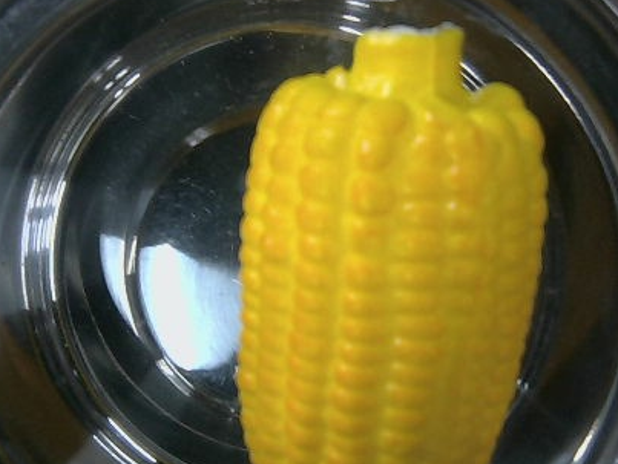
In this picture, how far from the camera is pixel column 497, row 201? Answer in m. Approximately 0.103 m.
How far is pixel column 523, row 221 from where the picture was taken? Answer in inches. Roughly 4.2 in from the viewpoint.
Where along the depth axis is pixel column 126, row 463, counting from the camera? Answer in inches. I'd say 10.5 in.
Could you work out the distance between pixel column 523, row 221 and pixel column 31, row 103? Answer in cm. My estimate is 16.7 cm.
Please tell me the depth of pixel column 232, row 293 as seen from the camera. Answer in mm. The depth is 297 mm.
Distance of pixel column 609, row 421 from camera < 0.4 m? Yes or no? yes
